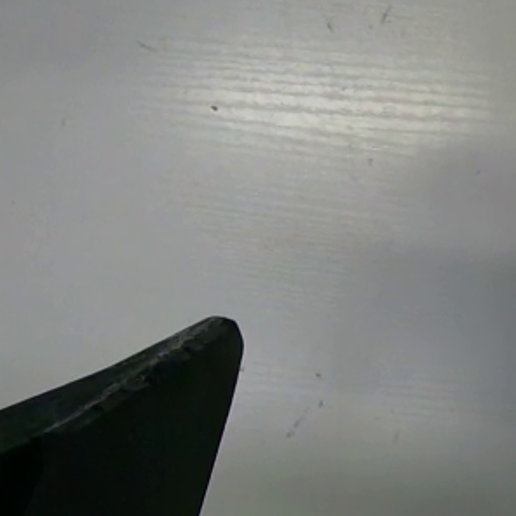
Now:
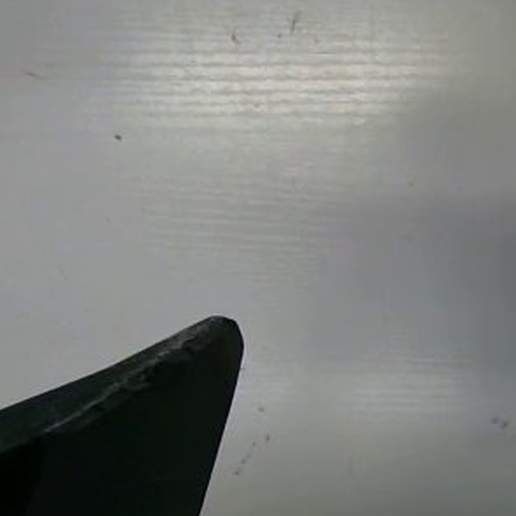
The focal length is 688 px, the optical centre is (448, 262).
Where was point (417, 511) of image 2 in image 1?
[457, 489]
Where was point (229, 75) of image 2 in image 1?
[321, 59]
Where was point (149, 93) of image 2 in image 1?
[246, 70]
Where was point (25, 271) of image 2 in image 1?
[114, 226]
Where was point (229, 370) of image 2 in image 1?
on the gripper
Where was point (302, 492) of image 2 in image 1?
[349, 460]
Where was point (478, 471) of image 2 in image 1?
out of view
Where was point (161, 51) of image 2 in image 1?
[261, 32]
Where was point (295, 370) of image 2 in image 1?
[354, 341]
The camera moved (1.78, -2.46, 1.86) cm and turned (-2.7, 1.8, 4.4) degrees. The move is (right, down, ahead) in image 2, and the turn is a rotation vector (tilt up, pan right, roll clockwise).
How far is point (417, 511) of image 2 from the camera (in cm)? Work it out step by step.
In image 1: (457, 489)
Lens distortion: small
Corrected for the turn = (457, 489) rotated by (2.7, -1.8, -4.4) degrees = (451, 453)
Disparity in y = 453 - 511 = -58 px
Pixels from centre = 453 - 262 = 191 px
Depth = (focal length * move down - pixels from centre * move ahead) / disparity = (688 * (-2.46) - 191 * 1.86) / (-58) = (-1692.48 - 355.26) / (-58) = -2047.74 / (-58) = 35.3 cm
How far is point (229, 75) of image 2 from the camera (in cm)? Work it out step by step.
In image 1: (321, 59)
Lens distortion: small
Corrected for the turn = (321, 59) rotated by (2.7, -1.8, -4.4) degrees = (280, 33)
Disparity in x = 280 - 229 = 51 px
Pixels from centre = 280 - 448 = -168 px
Depth = (focal length * move right - pixels from centre * move ahead) / disparity = (688 * 1.78 - (-168) * 1.86) / 51 = (1224.64 - (-312.48)) / 51 = 1537.12 / 51 = 30.1 cm
